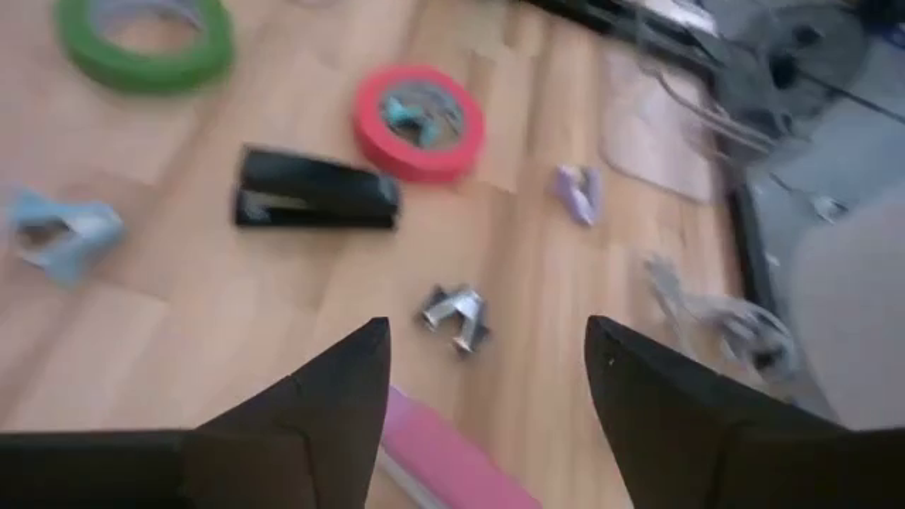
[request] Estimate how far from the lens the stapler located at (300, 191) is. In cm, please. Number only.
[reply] 31.0
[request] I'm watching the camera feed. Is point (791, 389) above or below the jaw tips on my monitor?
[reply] below
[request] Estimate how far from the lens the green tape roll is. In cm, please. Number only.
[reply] 33.9
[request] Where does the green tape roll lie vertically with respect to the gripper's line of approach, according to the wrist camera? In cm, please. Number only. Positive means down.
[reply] -6.6
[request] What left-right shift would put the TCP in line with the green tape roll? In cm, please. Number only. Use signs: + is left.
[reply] 24.9
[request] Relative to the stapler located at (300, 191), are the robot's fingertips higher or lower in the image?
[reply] lower
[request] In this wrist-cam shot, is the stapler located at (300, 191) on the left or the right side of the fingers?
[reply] left
